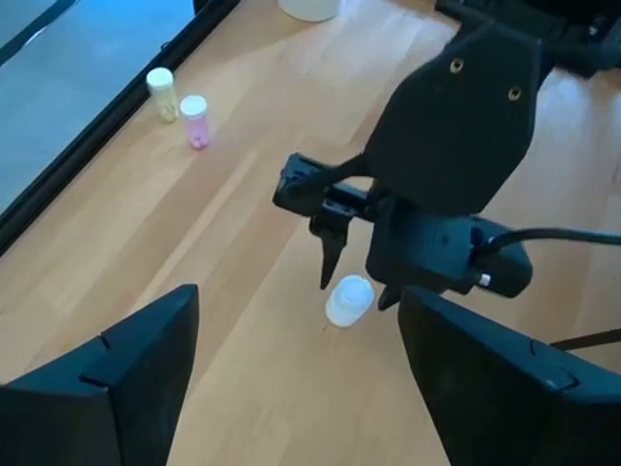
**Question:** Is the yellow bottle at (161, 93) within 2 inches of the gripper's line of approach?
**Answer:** nope

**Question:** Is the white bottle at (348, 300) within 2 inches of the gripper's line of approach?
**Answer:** nope

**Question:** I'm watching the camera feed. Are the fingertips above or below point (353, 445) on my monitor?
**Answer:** above

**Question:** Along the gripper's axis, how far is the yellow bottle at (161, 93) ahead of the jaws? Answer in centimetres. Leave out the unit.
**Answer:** 38.8

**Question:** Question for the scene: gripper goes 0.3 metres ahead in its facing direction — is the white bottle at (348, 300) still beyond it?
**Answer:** nope

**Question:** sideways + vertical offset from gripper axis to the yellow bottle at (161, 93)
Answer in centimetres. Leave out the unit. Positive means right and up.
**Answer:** (-12.2, 4.7)

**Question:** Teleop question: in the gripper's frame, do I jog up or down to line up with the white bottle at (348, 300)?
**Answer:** down

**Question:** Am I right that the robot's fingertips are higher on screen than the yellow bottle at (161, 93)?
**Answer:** nope

